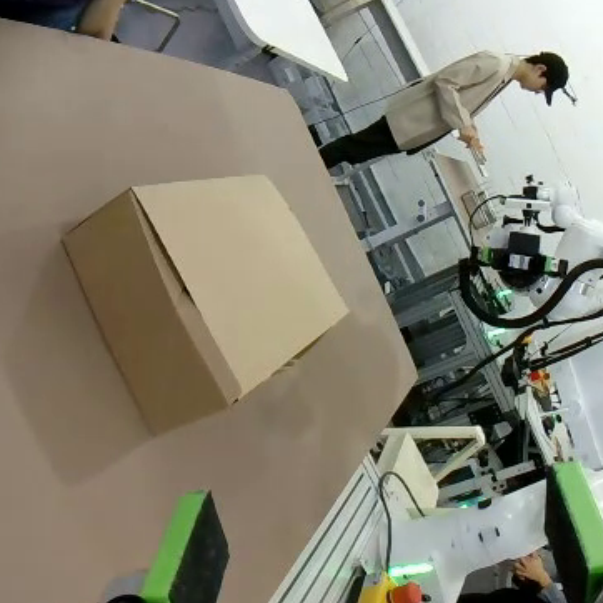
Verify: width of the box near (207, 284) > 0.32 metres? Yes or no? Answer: no
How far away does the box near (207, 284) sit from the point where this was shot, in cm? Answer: ~46.0 centimetres
